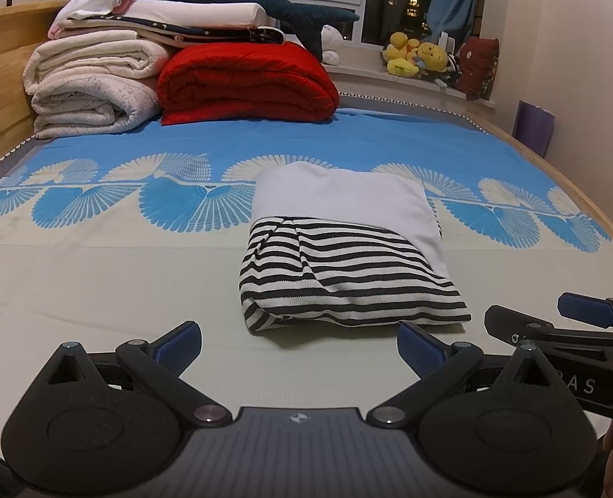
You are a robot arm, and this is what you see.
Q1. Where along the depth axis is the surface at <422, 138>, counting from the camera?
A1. ~36.7 inches

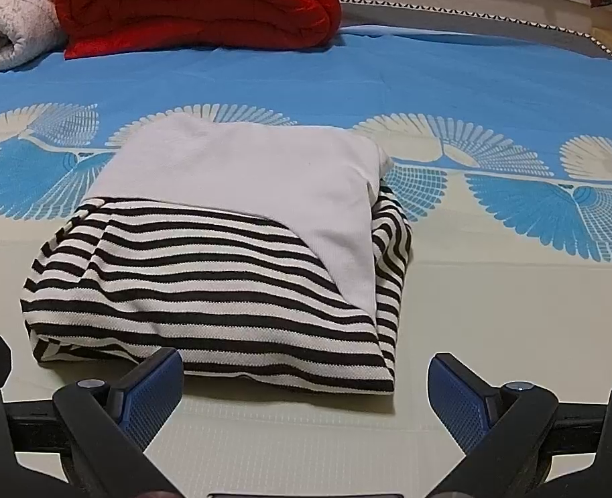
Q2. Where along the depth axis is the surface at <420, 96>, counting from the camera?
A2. ~29.7 inches

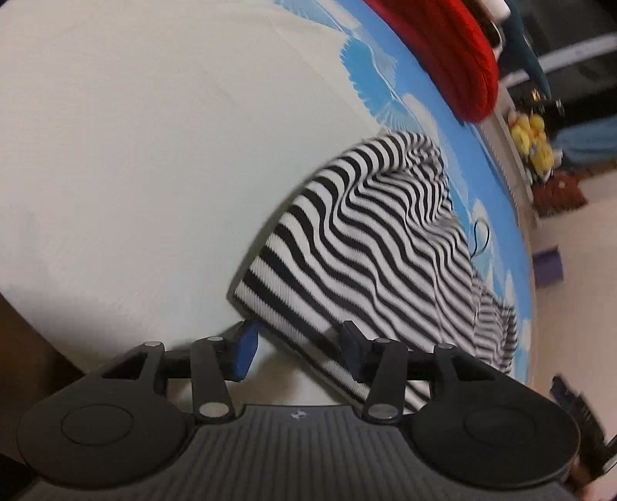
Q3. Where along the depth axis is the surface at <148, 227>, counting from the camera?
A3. ~5.2 inches

